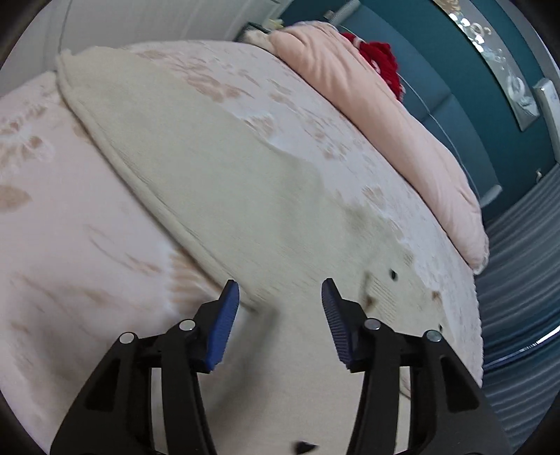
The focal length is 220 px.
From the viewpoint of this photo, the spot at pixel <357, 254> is 268 mm away.
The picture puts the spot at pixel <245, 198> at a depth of 200 mm.
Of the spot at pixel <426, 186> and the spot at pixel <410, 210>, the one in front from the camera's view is the spot at pixel <410, 210>.
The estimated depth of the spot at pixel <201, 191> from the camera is 173 mm.
